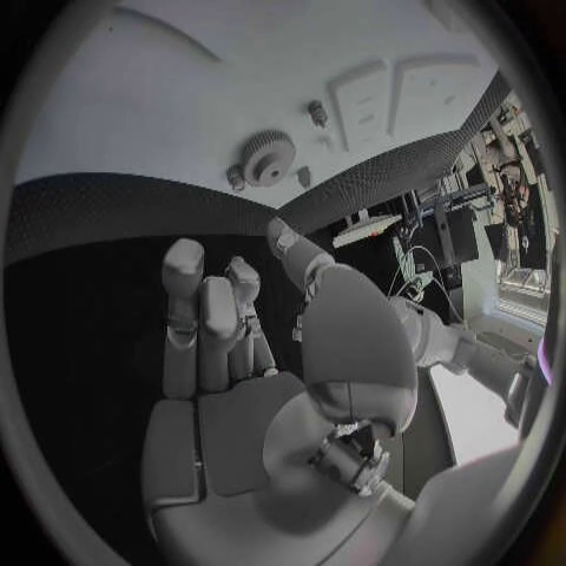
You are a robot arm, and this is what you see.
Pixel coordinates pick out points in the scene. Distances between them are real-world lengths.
The spot at 303,218 and the spot at 313,145 are 12.4 inches apart.
Of the spot at 382,173 and the spot at 297,140, the camera is closer to the spot at 297,140.
The spot at 184,222 lies at roughly 9.0 inches from the camera.
The spot at 304,218 lies at roughly 18.9 inches from the camera.
Comparing how far the spot at 375,150 and the spot at 313,145 are from the camera, the nearer is the spot at 313,145.
The camera is separated from the spot at 303,218 by 18.7 inches.
